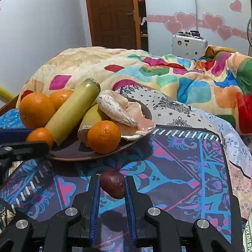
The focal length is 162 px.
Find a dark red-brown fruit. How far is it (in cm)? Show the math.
Location: (112, 184)
Opposite edges: (112, 170), (112, 197)
Size in pixels = 197 - 170 = 27 px
Physical size ≈ 2.0 cm
Depth = focal length · physical size / size in pixels = 162 · 2.0 / 27 = 12.0 cm
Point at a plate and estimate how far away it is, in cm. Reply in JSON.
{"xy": [88, 157], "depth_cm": 17.4}
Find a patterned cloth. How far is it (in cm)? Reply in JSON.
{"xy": [179, 157], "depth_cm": 19.0}
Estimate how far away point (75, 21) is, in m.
1.950
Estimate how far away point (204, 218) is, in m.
0.122
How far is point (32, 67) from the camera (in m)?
1.456
